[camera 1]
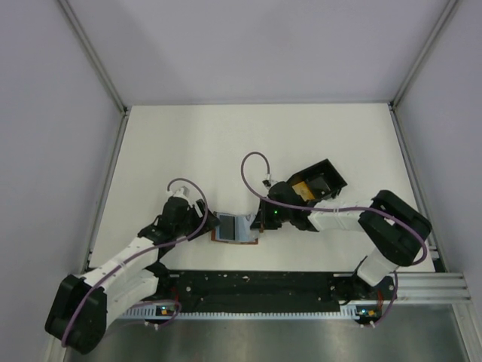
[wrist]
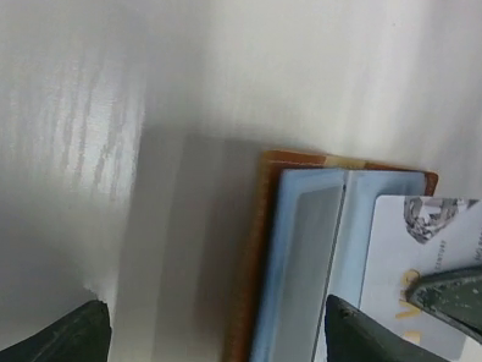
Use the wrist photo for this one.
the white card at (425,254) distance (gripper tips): 11.4 cm
